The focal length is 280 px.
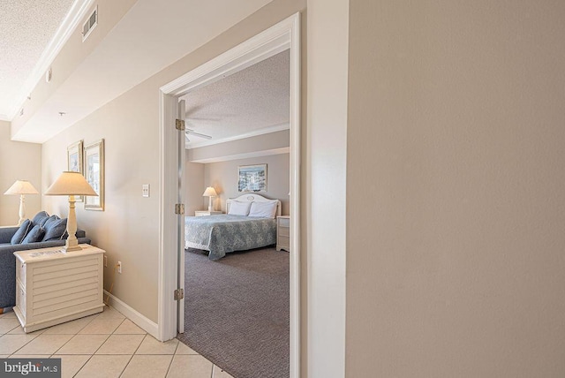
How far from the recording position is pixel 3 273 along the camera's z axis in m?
2.72

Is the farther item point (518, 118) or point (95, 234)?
point (95, 234)

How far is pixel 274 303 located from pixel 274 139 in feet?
11.6

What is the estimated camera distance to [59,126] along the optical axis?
14.1 ft

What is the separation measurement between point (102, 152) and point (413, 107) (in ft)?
11.3

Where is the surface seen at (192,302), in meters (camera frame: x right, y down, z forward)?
(-0.98, 1.24, 3.02)

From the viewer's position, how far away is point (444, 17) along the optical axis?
1.92 ft

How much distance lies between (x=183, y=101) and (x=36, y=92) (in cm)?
268

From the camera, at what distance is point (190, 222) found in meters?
5.45

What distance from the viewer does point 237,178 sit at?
748 centimetres

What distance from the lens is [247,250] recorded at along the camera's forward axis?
18.5 feet

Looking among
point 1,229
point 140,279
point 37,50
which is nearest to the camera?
point 140,279

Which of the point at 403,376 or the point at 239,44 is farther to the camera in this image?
the point at 239,44

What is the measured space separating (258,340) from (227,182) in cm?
583

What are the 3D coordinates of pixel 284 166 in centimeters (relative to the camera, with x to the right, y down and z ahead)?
(5, -52, 641)

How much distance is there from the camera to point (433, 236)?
592 millimetres

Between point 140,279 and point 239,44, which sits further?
point 140,279

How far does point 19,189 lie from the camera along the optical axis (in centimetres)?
480

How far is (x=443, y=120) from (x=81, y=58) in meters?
2.71

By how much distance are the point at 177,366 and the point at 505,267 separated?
2.13 metres

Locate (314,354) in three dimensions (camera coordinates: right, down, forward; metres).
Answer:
(0.09, 0.48, 0.81)

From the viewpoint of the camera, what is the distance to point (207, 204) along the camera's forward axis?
8352 mm

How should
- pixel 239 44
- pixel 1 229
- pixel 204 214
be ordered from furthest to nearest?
pixel 204 214 → pixel 1 229 → pixel 239 44
